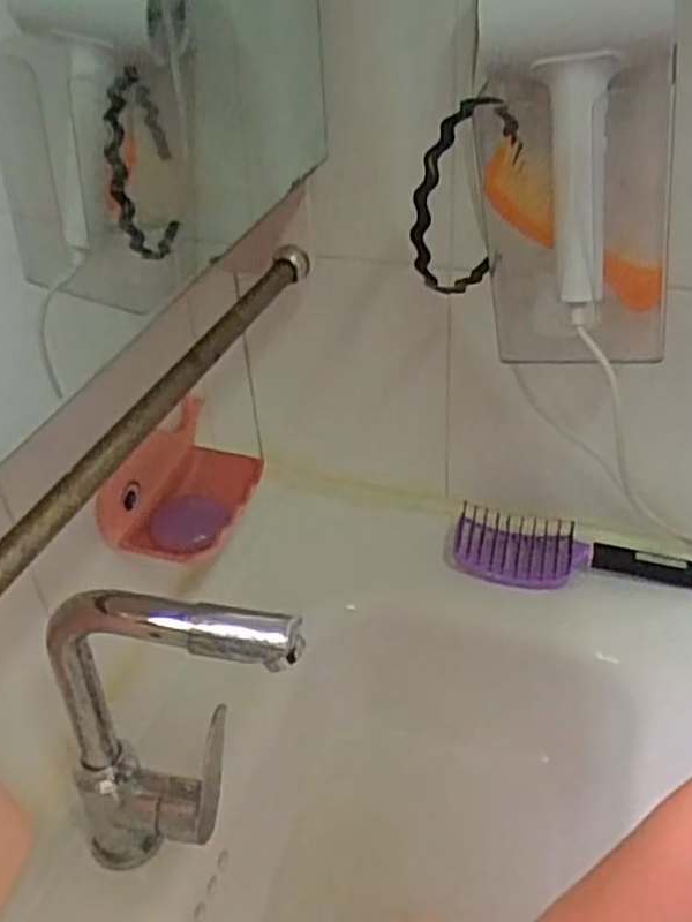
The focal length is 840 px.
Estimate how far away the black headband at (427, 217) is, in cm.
57.0
